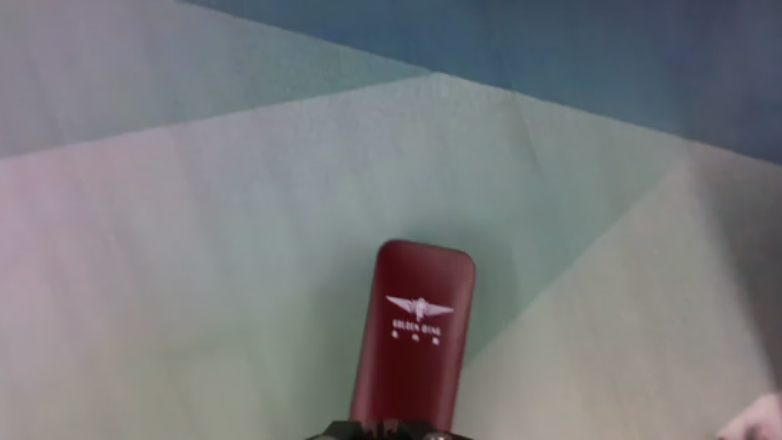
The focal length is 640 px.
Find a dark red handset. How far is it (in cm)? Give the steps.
Location: (413, 349)
Edge pixels: (366, 328), (464, 345)
Size in pixels = √((464 − 366)² + (345 − 328)²) = 99 px
True size ≈ 4.7 cm
Depth = focal length × true size ÷ size in pixels = 640 × 4.7 ÷ 99 = 30.4 cm
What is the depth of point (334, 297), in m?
0.330
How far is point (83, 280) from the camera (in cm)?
32.4
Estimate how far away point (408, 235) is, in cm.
32.9
